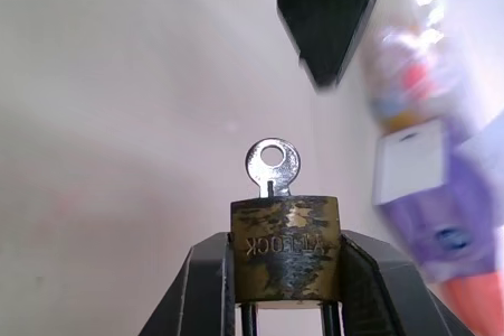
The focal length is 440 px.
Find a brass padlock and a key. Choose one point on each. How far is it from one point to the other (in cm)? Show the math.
Brass padlock: at (286, 250), depth ≈ 8.9 cm
Key: at (273, 165), depth ≈ 9.9 cm
Gap in the image plane ≈ 1.8 cm
Depth gap = 9.9 − 8.9 = 1.0 cm
Distance = √(gap in the image plane² + depth gap²) = √(1.8² + 1.0²) = 2.1 cm
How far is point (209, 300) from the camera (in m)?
0.072
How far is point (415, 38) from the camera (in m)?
0.391
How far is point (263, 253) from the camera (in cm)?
9.0
